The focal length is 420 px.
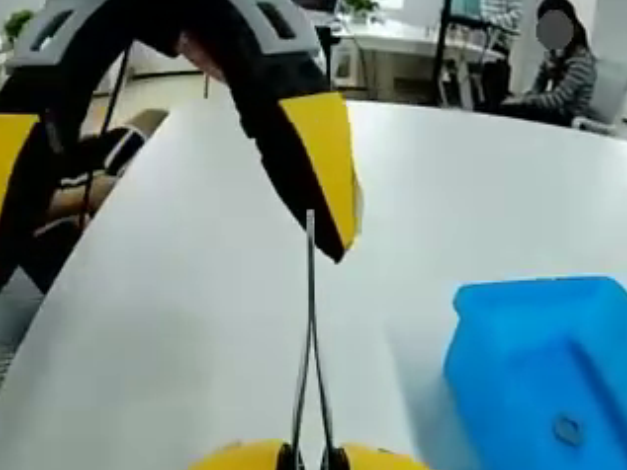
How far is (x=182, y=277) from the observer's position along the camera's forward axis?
27.4cm

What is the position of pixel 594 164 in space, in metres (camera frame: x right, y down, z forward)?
(0.443, -0.118, 0.548)

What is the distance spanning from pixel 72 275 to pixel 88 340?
0.236ft

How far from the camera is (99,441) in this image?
16.4cm

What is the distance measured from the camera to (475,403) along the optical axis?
176 mm

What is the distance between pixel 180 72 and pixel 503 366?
4.730 metres

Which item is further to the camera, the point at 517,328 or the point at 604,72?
the point at 604,72

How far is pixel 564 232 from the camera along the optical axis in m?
0.360

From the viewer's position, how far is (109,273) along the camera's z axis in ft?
0.892

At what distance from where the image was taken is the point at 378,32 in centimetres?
216.8

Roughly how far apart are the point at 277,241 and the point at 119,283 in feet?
0.397

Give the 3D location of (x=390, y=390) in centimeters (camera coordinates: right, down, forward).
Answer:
(4.1, 8.1, 20.6)

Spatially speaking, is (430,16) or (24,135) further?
(430,16)

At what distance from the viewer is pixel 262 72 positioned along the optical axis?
12.2 centimetres

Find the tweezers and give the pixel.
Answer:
(309, 370)

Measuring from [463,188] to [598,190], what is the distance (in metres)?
0.223

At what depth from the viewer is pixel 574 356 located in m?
0.221

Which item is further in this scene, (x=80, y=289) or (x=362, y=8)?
(x=362, y=8)
